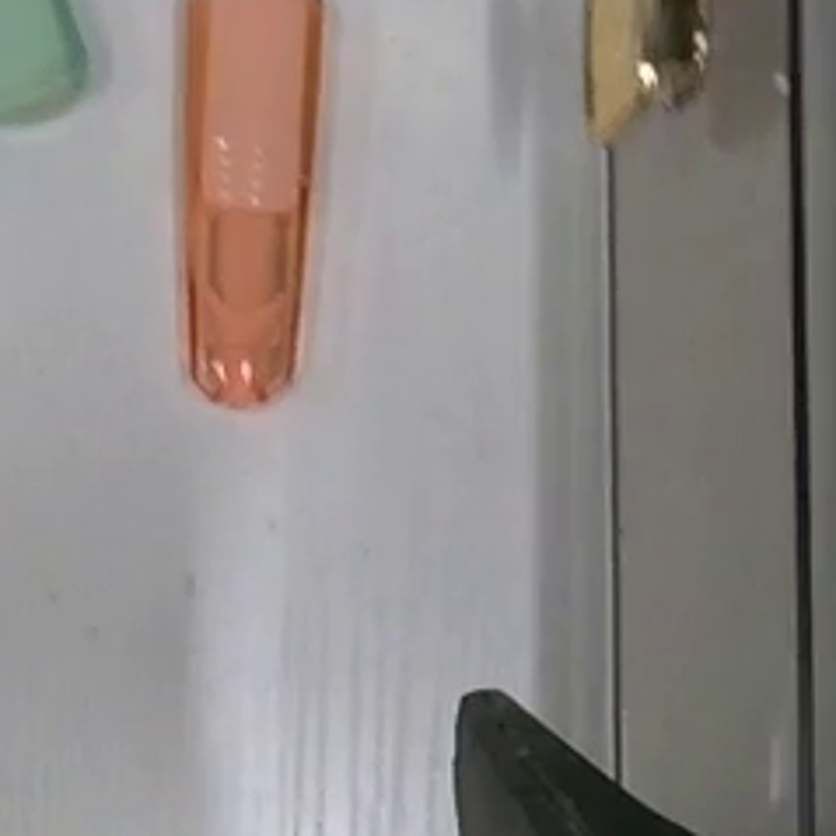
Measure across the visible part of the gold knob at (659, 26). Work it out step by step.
True size ≈ 2.0 cm
Endpoints: (589, 26), (708, 26)
Size in pixels = 708 - 589 = 119 px
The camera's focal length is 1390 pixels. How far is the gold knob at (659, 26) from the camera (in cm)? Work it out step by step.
Distance = focal length × true size / size in pixels = 1390 × 2.0 / 119 = 23.4 cm
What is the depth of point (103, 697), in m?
0.264
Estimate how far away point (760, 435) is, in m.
0.284
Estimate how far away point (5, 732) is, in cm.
26.1
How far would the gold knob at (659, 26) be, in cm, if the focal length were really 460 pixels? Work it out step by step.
Distance = focal length × true size / size in pixels = 460 × 2.0 / 119 = 7.7 cm
